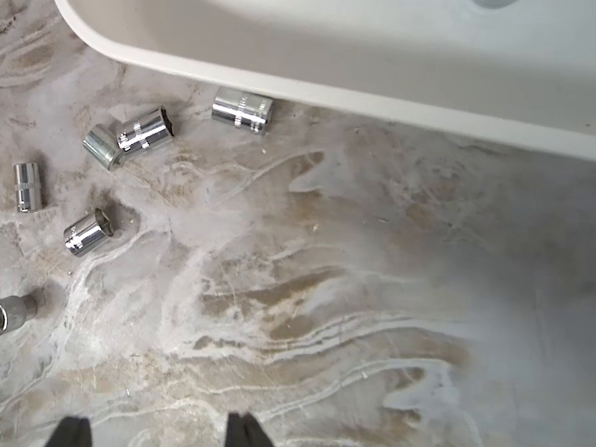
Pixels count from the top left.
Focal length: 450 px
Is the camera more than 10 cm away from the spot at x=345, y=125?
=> yes
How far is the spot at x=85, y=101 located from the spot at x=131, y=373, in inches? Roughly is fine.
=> 5 in
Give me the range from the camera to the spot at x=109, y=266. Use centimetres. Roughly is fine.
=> 22 cm
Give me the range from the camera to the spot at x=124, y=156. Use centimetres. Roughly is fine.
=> 21 cm
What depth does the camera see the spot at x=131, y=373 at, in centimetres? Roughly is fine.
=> 22 cm
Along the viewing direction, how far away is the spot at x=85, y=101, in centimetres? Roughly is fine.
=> 22 cm
